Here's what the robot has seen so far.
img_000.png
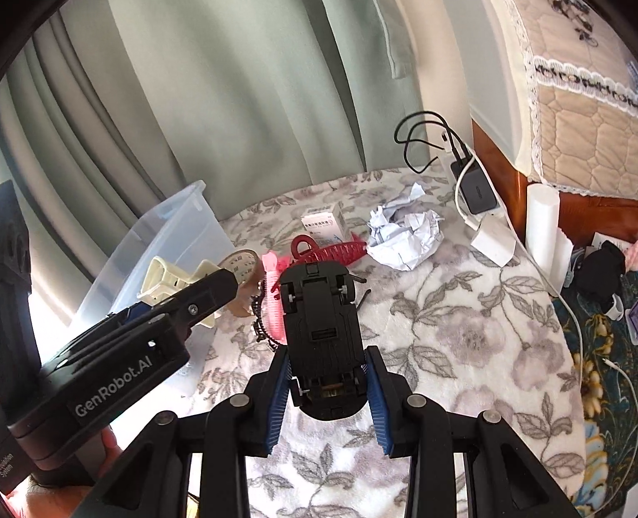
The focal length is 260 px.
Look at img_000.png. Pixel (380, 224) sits 10.9 in from the camera.
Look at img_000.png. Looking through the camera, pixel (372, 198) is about 17.0 in away.
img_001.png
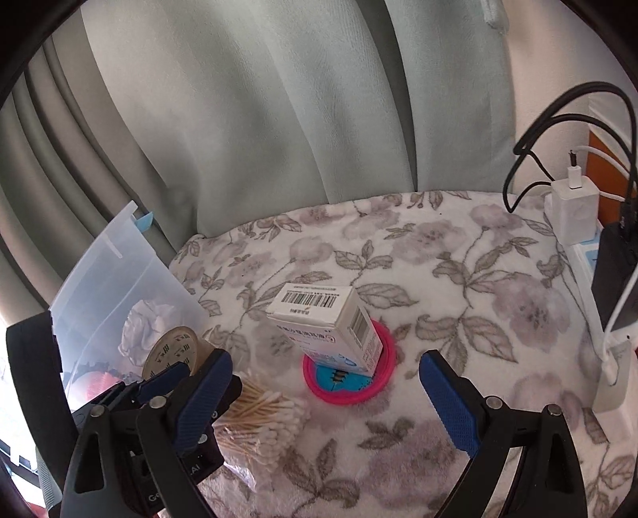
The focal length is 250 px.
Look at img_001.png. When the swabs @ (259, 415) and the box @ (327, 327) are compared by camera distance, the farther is the swabs.
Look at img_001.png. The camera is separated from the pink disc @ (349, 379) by 6.3 in.
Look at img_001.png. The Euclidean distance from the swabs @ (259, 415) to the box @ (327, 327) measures 3.5 in.
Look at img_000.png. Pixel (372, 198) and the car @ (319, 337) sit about 14.4 in from each other.
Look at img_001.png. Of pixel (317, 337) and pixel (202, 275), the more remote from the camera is pixel (202, 275).
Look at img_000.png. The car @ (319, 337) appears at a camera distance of 4.2 in.
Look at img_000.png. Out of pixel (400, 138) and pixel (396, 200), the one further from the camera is pixel (400, 138).
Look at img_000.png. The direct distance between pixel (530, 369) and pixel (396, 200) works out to 8.9 in.
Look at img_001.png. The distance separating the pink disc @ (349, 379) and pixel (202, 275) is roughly 11.2 in.
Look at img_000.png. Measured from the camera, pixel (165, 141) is 17.1 in away.
